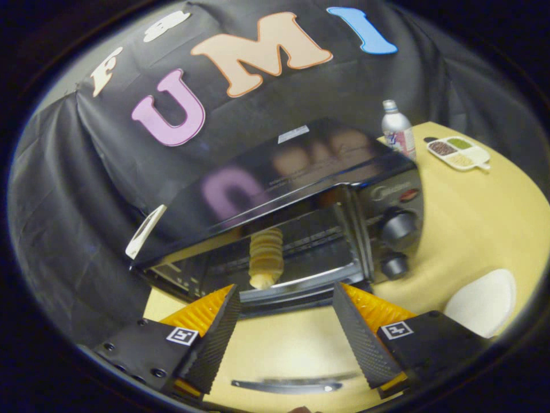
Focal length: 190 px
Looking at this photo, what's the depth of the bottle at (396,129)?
Around 27.6 cm.
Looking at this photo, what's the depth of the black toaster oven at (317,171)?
Around 13.4 cm.
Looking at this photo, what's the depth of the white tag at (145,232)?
Around 43.2 cm.
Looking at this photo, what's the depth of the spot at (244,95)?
Around 50.1 cm.
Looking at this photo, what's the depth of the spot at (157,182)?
Around 71.5 cm.
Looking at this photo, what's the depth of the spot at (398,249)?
Around 11.9 cm.
